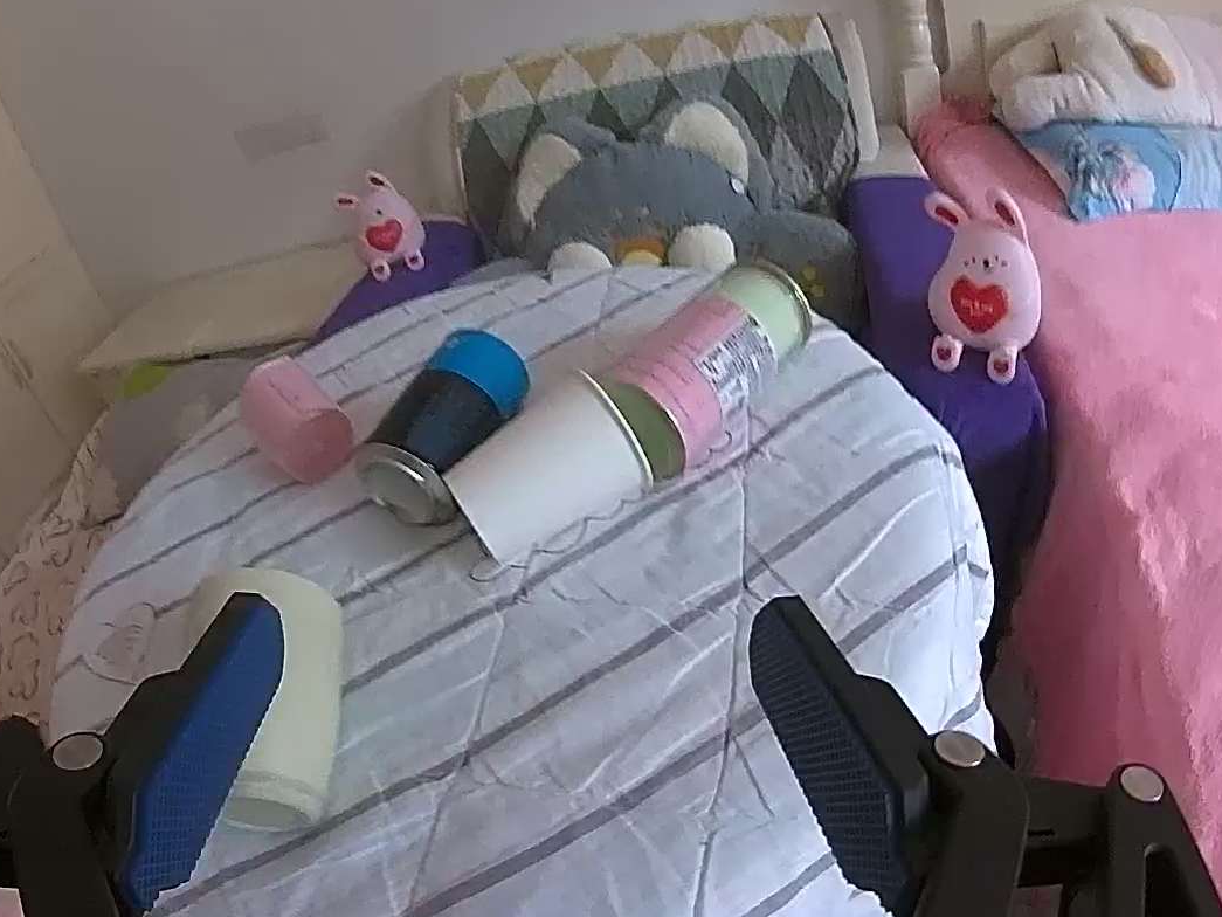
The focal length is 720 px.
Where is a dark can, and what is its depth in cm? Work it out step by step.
Location: (470, 384)
Edges: (387, 508), (508, 344)
Span in the image = sqrt((508 - 387)^2 + (508 - 344)^2) = 204 px
Physical span ≈ 12.4 cm
Depth = focal length * physical span / span in the image = 720 * 12.4 / 204 = 43.8 cm
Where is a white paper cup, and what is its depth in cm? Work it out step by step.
Location: (568, 457)
Edges: (462, 512), (626, 423)
Span in the image = sqrt((626 - 462)^2 + (512 - 423)^2) = 187 px
Physical span ≈ 9.0 cm
Depth = focal length * physical span / span in the image = 720 * 9.0 / 187 = 34.7 cm
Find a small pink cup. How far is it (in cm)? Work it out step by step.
Location: (302, 432)
Edges: (261, 449), (326, 393)
Span in the image = sqrt((326 - 261)^2 + (449 - 393)^2) = 86 px
Physical span ≈ 5.8 cm
Depth = focal length * physical span / span in the image = 720 * 5.8 / 86 = 48.6 cm
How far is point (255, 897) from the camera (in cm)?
24.6
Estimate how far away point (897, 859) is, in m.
0.062
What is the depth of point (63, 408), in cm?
193.0
